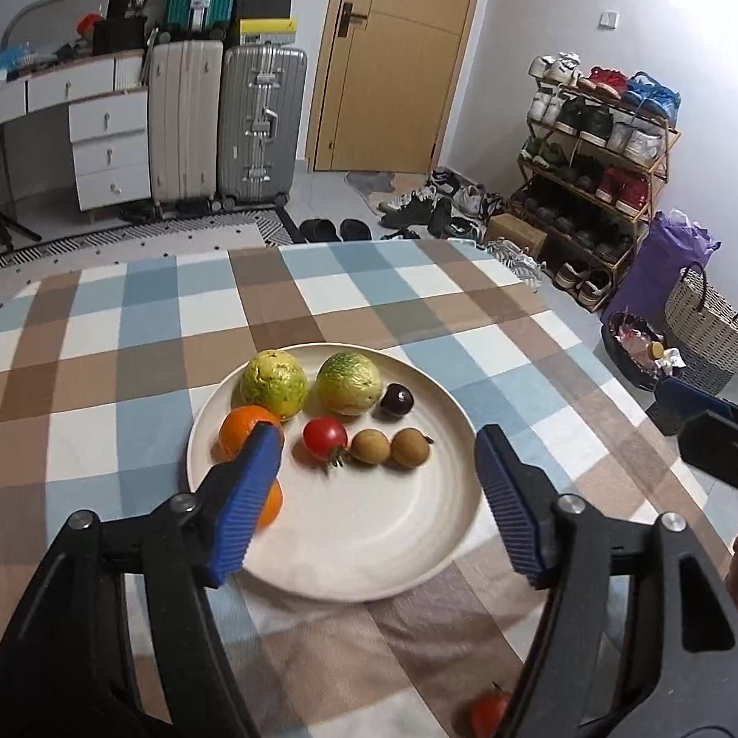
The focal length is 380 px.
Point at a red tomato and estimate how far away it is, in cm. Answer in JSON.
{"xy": [324, 436], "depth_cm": 25.7}
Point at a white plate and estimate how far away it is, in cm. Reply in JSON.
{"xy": [387, 558], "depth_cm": 21.8}
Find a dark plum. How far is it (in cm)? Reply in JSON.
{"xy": [396, 400], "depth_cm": 29.9}
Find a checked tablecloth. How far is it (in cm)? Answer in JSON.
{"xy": [82, 339], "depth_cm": 30.2}
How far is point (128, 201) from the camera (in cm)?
137.9
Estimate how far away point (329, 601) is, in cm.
19.0
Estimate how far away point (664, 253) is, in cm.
113.0
